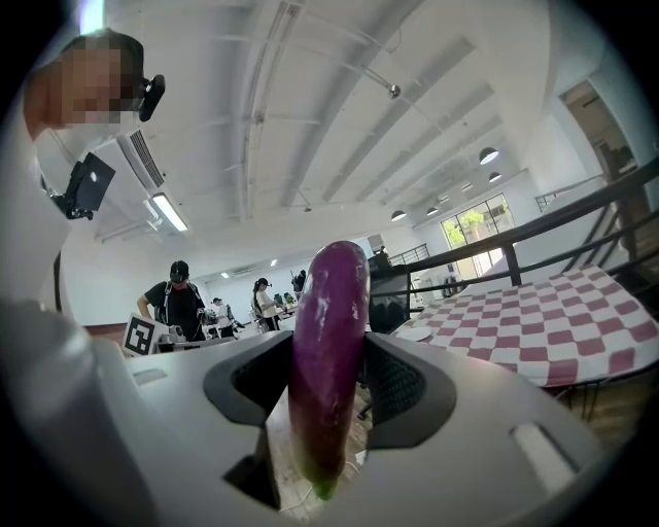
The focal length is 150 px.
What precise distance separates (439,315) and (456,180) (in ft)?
20.856

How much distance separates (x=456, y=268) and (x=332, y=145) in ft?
22.286

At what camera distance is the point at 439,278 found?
607.9 cm

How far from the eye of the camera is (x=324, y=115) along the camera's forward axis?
2.129m

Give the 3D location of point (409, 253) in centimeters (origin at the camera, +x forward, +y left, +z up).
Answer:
(581.3, -316.0, 21.9)

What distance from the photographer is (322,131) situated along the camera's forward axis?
2343mm

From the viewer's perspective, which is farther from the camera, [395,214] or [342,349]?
[395,214]

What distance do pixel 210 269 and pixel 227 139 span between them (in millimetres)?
3054

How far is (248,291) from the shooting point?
524.7cm

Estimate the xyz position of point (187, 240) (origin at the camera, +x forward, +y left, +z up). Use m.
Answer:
(3.343, 3.834, 0.510)

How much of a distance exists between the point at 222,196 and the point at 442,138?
563.3 centimetres

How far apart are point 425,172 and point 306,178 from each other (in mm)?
3898

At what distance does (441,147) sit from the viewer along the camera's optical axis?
3321mm

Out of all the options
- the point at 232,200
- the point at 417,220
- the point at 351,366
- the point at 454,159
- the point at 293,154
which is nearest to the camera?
the point at 351,366

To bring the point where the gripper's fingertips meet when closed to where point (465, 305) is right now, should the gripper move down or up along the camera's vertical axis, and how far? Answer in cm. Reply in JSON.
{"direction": "down", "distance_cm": 20.1}

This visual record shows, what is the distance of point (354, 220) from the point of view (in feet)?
18.029

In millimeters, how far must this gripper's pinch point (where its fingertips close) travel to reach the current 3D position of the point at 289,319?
2206

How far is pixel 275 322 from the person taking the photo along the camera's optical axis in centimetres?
269.6

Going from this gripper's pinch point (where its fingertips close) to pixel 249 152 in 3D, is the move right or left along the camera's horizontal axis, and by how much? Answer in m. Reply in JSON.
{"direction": "left", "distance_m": 1.287}

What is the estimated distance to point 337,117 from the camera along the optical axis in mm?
2043

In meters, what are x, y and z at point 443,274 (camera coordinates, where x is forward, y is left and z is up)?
(6.040, -5.046, -0.673)

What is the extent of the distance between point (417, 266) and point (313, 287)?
3.937 ft

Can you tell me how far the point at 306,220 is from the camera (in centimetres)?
480.1

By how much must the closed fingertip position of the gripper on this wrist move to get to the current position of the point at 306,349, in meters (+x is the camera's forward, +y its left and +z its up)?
(-0.025, 0.006, 0.001)

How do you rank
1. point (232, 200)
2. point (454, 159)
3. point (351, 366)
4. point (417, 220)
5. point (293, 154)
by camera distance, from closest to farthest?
point (351, 366) < point (293, 154) < point (232, 200) < point (454, 159) < point (417, 220)

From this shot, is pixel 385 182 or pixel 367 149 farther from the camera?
pixel 385 182
